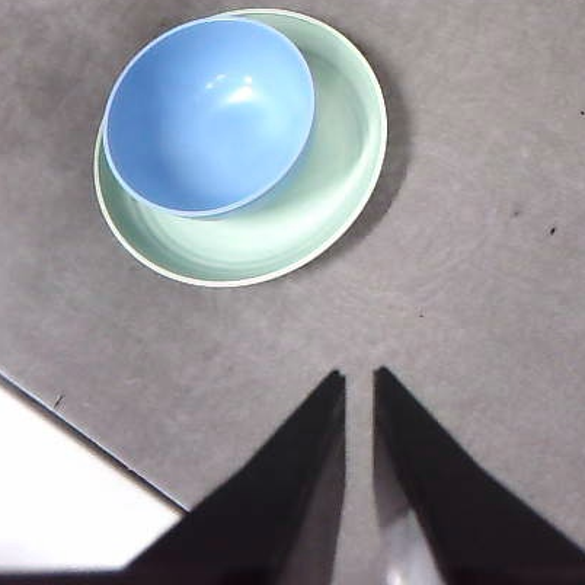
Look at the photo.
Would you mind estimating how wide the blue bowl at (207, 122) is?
13.1 cm
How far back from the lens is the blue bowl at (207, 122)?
45.9 cm
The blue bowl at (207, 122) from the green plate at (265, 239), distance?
9.9 cm
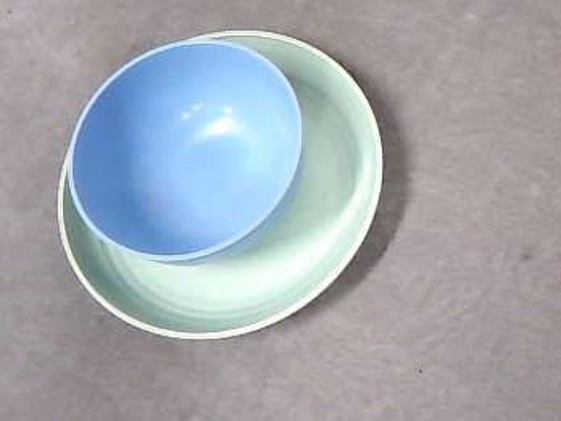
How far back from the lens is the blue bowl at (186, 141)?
46.0 cm
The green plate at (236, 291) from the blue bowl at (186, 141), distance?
10.7 cm
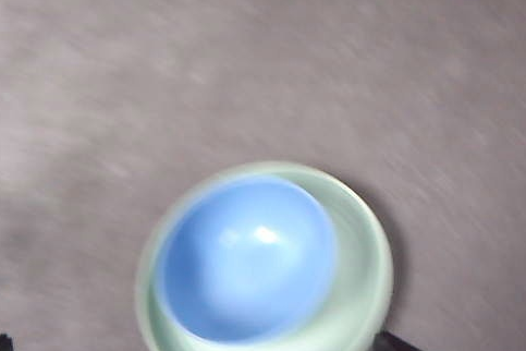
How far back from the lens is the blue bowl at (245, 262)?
41.9 cm
